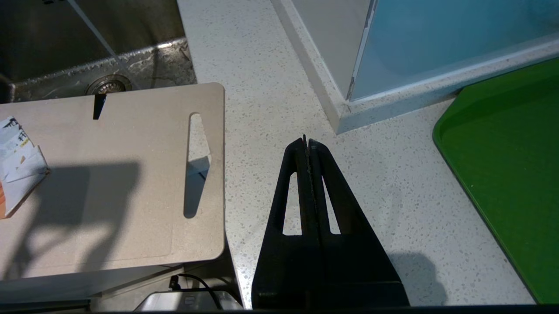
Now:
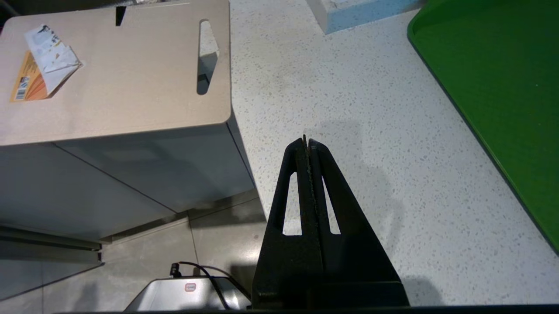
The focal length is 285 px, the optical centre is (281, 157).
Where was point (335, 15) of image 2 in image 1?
[348, 119]
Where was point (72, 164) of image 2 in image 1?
hidden
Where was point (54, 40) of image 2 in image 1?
[21, 138]
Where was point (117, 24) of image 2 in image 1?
[94, 117]
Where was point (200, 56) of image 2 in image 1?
[188, 161]
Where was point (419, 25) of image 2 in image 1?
[446, 127]
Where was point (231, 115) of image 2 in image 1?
[223, 246]
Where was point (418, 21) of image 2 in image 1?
[446, 123]
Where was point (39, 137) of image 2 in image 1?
out of view
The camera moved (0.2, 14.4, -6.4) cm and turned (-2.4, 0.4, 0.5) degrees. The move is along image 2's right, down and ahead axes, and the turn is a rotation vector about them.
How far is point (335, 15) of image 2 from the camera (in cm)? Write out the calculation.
In image 1: (348, 119)
Lens distortion: small
Corrected for the turn = (348, 119) rotated by (2.4, -0.4, -0.5) degrees = (346, 106)
Shift in y = 106 − 15 = 91 px
Pixels from centre = 106 − 157 = -51 px
Depth = (focal length × move down − pixels from centre × move ahead) ÷ shift = (285 × 14.4 − (-51) × (-6.4)) ÷ 91 = (4104 − 326.4) ÷ 91 = 3777.6 ÷ 91 = 41.5 cm
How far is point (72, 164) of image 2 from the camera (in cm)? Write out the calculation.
In image 1: hidden, so can't triangulate
Depth ≈ 56.3 cm
